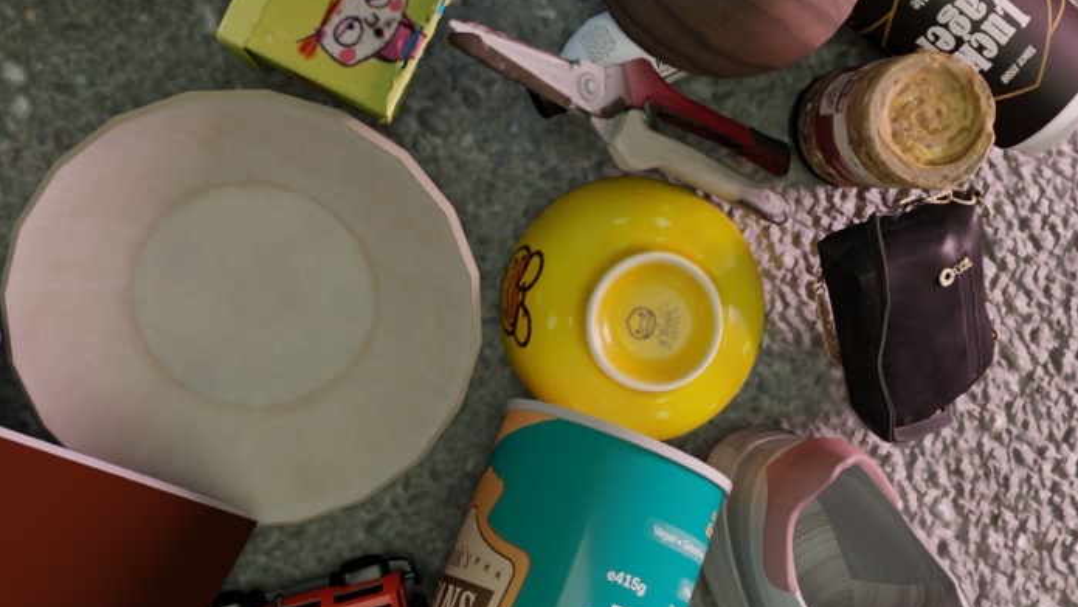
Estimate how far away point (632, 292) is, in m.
0.573
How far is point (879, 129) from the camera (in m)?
0.581
